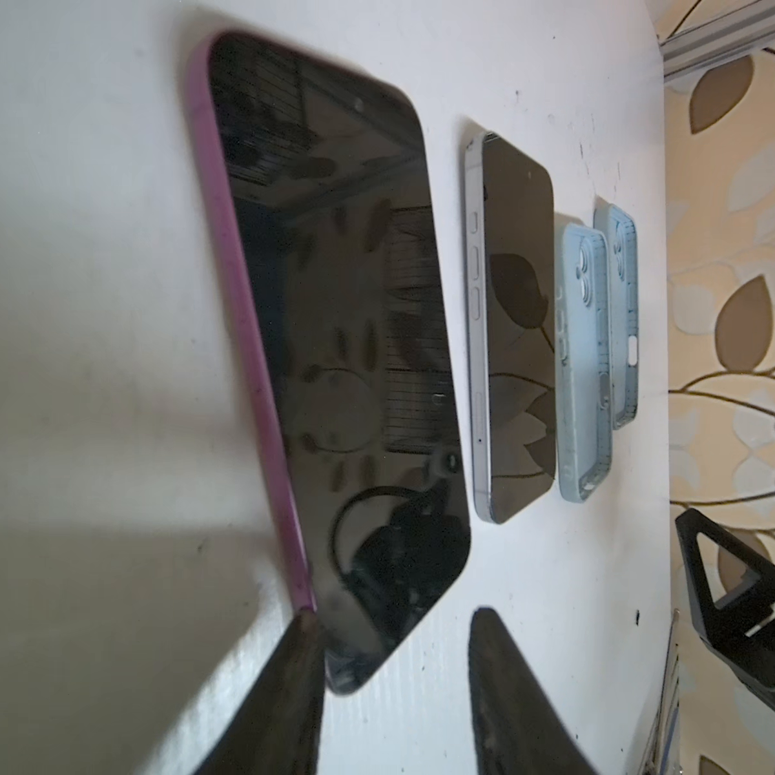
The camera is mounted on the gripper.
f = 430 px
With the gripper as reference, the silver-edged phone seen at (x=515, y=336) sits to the right.
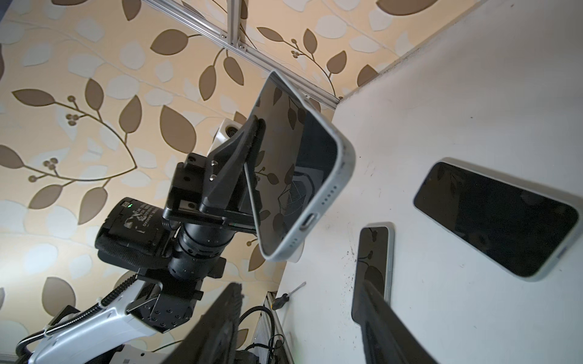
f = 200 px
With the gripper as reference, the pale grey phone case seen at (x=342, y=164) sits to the right.
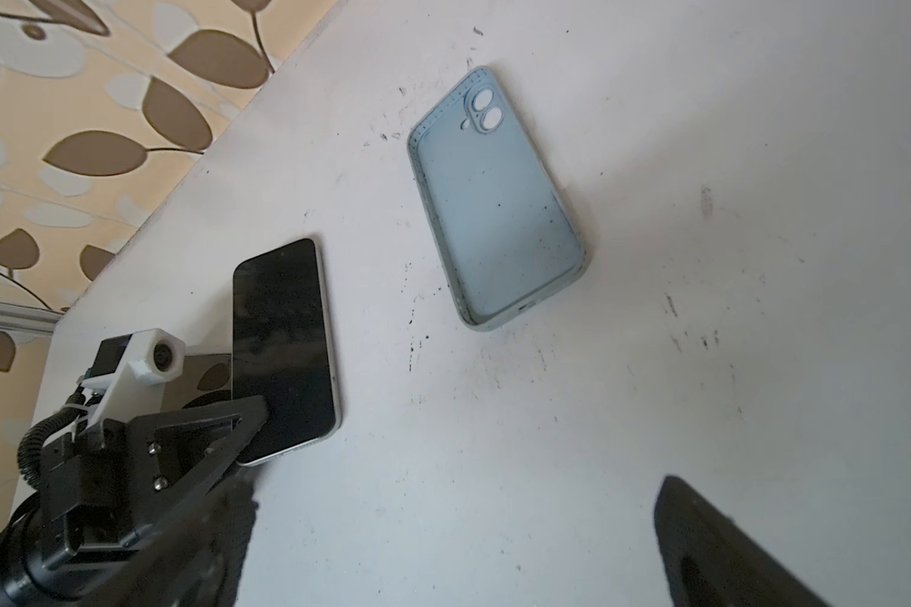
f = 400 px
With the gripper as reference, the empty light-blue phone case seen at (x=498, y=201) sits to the right.
